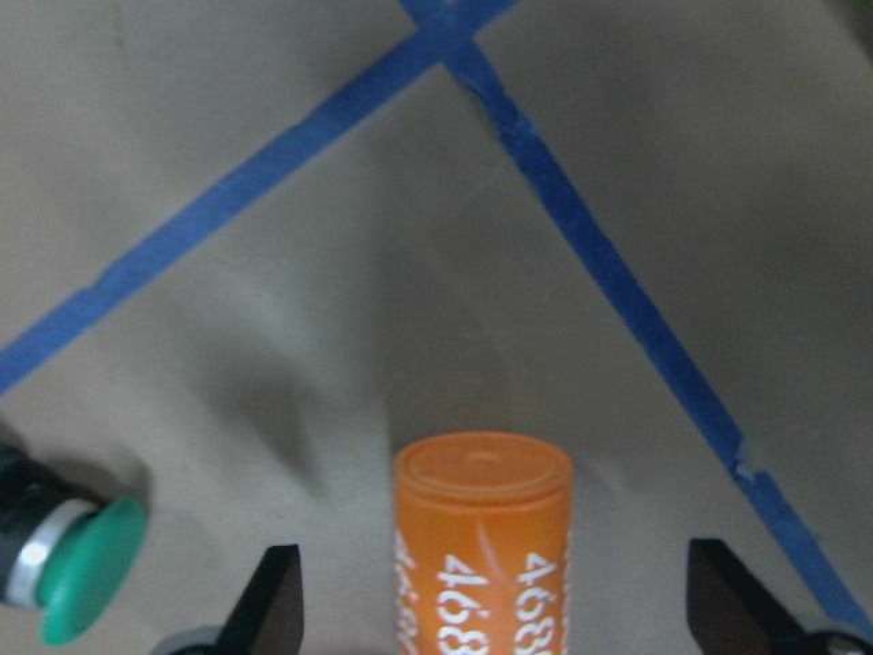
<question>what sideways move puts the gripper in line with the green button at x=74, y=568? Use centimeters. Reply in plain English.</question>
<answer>Relative to the jaws, the side-to-side position of the green button at x=74, y=568 is 10.3 cm to the left.</answer>
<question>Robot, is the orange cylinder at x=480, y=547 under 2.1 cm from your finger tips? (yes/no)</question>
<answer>yes</answer>
